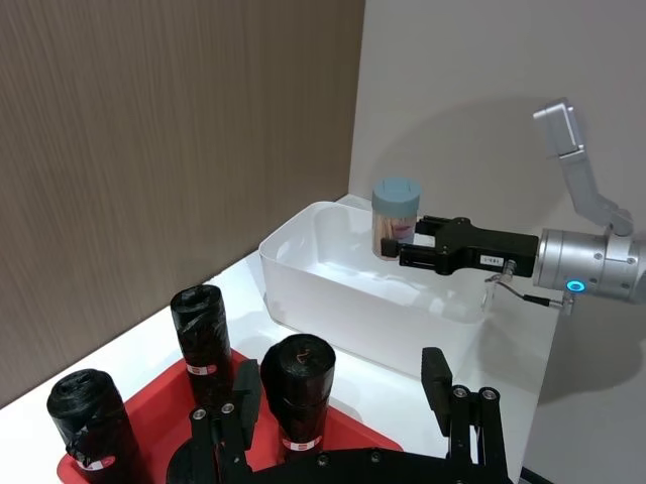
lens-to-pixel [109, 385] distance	11.8 inches
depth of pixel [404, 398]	18.7 inches
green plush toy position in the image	not in this picture
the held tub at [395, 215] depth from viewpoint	16.0 inches
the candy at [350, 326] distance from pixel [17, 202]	not in the image
